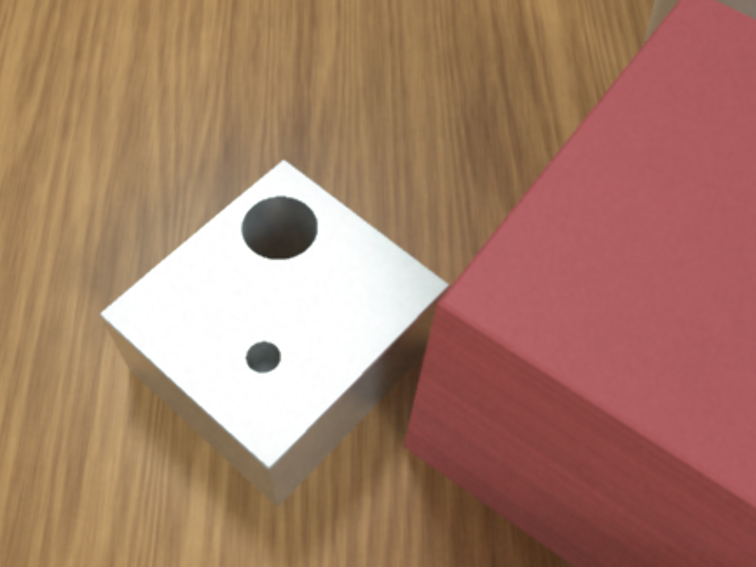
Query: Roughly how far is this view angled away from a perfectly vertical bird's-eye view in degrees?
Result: 30°.
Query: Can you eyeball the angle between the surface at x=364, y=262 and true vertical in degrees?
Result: 90°.
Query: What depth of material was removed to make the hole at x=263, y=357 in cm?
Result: 1.3 cm.
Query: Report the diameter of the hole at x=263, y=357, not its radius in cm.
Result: 1.0 cm.
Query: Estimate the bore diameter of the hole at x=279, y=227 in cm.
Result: 2.4 cm.
